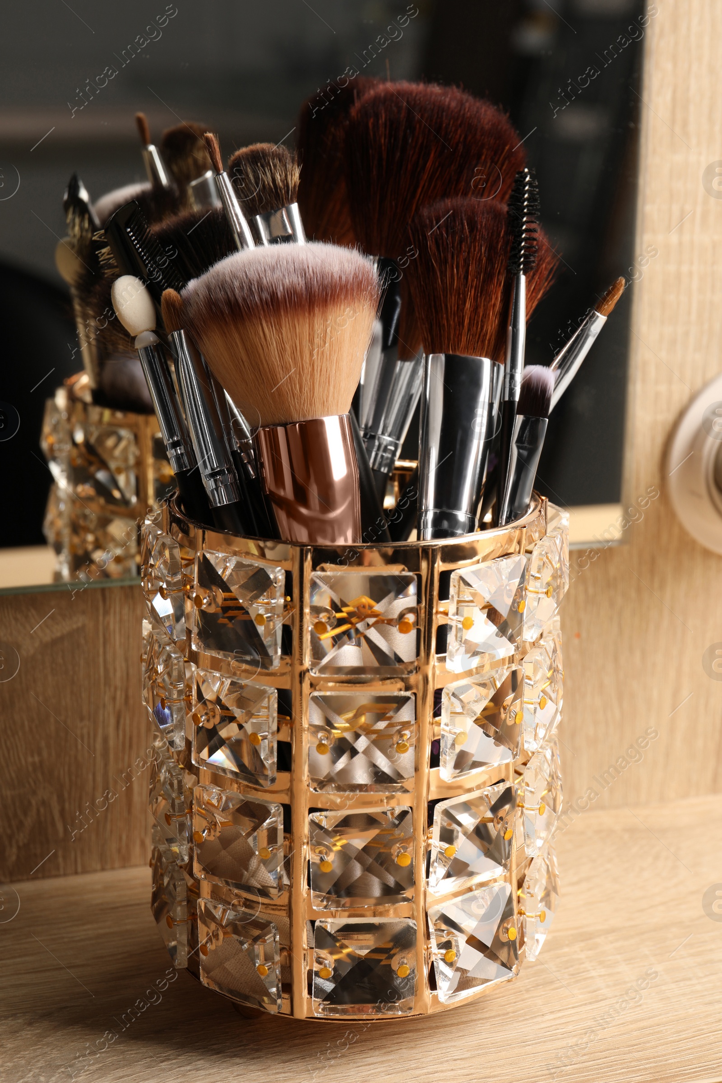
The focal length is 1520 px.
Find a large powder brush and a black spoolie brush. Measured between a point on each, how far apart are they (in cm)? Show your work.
Large powder brush: pixel (293, 372), depth ≈ 35.3 cm
Black spoolie brush: pixel (516, 314), depth ≈ 37.4 cm
Difference in the image plane ≈ 5.7 cm
Depth difference = 37.4 - 35.3 = 2.1 cm
Straight-line distance = √(difference in the image plane² + depth difference²) = √(5.7² + 2.1²) = 6.1 cm
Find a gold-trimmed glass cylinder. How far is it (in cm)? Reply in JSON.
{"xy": [355, 761], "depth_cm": 35.5}
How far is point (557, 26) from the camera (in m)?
0.45
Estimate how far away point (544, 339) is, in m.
0.46
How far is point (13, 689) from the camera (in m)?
0.45
